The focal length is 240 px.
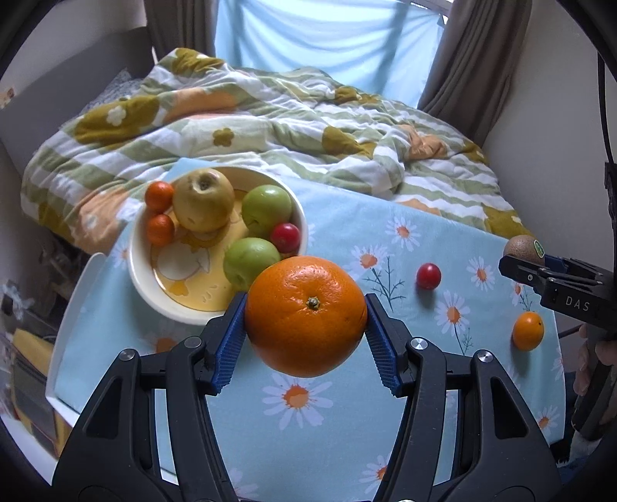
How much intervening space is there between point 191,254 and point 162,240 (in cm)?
3.7

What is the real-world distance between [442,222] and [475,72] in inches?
48.50

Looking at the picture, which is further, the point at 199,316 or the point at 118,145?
the point at 118,145

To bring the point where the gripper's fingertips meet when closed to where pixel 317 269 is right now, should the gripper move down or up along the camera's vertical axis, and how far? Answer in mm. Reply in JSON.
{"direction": "up", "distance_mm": 20}

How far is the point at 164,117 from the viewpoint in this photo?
629 millimetres

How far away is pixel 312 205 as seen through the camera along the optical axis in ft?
1.03

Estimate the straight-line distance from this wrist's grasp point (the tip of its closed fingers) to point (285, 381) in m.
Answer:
0.12

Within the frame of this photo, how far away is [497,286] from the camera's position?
0.28 m

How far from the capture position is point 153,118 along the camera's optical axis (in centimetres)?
61.1

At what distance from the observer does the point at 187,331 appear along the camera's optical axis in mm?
201

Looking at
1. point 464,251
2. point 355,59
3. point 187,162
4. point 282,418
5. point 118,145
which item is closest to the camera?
point 282,418

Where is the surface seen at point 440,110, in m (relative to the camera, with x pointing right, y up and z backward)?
(0.776, 0.730, -1.089)

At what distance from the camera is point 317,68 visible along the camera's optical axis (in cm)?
107.4

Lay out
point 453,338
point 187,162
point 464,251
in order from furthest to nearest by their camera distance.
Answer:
point 187,162 > point 464,251 > point 453,338

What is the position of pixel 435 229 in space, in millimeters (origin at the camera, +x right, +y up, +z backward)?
(193, 9, -321)

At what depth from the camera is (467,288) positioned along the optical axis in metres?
0.27

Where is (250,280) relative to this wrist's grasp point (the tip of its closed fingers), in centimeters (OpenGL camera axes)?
(-4.8, -0.3, -6.8)

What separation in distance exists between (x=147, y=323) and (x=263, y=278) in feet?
0.62

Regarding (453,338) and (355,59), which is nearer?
(453,338)

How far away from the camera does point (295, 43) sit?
1063mm

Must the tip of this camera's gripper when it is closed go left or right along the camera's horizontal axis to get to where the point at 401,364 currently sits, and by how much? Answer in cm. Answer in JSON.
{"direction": "right", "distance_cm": 3.1}

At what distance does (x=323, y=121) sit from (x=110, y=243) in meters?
0.72

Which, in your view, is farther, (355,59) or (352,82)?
(352,82)

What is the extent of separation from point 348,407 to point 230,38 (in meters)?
1.71

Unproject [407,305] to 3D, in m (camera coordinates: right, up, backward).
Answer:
(0.115, -0.080, -0.248)

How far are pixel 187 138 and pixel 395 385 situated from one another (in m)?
0.75

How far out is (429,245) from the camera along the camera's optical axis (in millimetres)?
302
